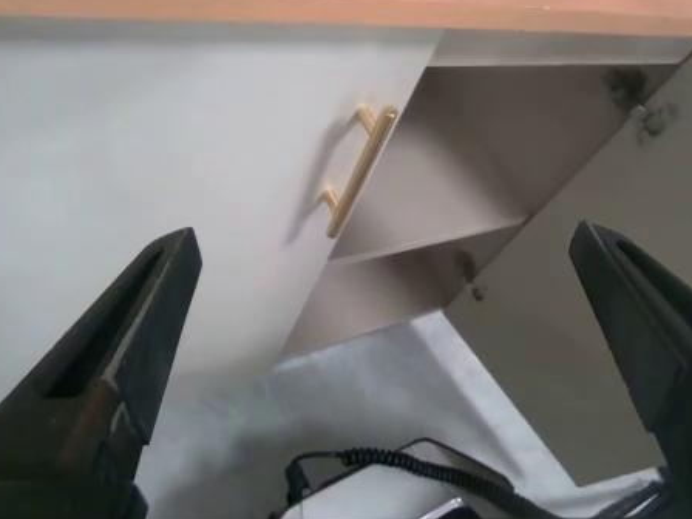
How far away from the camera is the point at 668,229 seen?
0.606 metres

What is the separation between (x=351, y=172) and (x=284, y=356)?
45.9cm

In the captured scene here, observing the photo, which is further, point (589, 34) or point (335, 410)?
point (335, 410)

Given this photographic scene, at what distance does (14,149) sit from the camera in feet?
0.858

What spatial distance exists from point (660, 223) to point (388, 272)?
1.552 ft

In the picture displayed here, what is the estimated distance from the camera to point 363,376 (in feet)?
3.285

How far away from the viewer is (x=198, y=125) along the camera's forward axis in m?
0.304

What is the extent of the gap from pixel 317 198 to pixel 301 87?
0.439 feet

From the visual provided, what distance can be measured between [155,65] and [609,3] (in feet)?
1.019

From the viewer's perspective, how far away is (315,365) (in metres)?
0.984

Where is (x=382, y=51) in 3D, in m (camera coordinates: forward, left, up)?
(0.318, -0.023, 0.132)

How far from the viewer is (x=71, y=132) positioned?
0.268 metres

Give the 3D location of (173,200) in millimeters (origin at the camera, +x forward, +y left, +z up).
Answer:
(351, 120, 42)

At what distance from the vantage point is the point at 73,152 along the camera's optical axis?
0.279 meters

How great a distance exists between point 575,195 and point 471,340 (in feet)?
1.207

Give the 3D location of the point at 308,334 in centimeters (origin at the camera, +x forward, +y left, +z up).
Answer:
(84.4, 6.4, -12.5)

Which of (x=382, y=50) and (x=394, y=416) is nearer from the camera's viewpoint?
(x=382, y=50)

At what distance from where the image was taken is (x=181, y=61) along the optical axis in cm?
26.1

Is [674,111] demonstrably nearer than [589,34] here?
No

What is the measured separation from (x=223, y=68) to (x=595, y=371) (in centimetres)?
71.9

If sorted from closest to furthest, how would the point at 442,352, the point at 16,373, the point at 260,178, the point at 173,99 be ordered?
the point at 173,99 → the point at 260,178 → the point at 16,373 → the point at 442,352

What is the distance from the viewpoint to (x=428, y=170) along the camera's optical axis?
75.7cm

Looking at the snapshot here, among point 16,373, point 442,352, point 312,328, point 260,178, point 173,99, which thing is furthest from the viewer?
point 442,352
